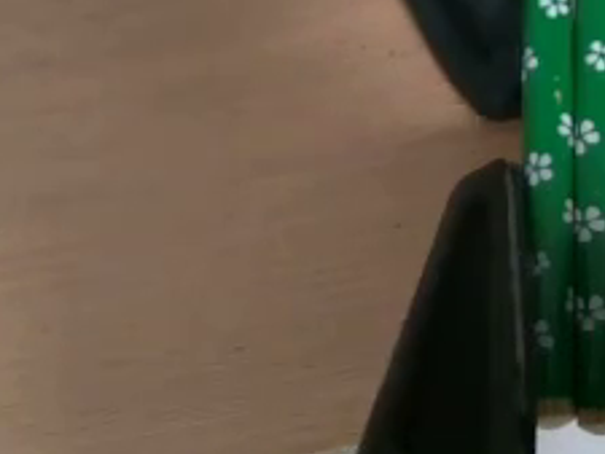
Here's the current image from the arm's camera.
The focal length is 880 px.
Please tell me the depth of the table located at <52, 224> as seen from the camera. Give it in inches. 6.1
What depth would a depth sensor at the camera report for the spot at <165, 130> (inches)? 6.1
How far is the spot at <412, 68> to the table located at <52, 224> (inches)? 2.5
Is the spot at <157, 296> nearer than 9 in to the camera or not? Yes
